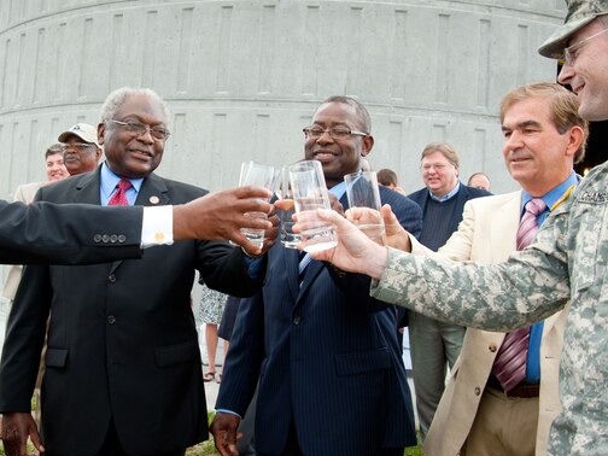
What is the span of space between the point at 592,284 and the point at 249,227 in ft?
3.01

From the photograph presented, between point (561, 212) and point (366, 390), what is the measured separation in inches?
33.9

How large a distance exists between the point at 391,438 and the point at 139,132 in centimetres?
144

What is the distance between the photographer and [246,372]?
2451 millimetres

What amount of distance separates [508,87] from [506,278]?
9.71 m

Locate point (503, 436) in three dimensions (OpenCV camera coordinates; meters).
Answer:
(0.63, 0.66, 2.12)

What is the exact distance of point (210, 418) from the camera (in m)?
5.10

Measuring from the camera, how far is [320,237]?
1740 mm

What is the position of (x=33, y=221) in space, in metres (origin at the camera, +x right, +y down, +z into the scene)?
(-0.77, -0.02, 1.93)

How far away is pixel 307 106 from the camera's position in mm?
10616

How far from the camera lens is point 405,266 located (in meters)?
1.72

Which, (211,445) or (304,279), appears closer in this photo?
(304,279)

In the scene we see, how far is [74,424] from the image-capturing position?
227 cm

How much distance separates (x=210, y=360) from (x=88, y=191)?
436cm

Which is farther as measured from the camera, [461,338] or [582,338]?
[461,338]

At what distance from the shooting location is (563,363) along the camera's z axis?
1.57m

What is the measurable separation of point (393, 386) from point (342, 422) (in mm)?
233

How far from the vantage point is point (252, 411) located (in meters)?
4.36

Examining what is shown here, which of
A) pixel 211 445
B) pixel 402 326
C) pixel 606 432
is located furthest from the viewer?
pixel 211 445

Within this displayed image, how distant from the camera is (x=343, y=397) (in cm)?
217

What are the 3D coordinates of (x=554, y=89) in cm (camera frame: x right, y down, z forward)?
(82, -45, 227)

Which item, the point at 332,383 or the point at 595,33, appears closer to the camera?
the point at 595,33

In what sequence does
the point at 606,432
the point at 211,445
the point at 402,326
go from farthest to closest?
the point at 211,445 > the point at 402,326 > the point at 606,432
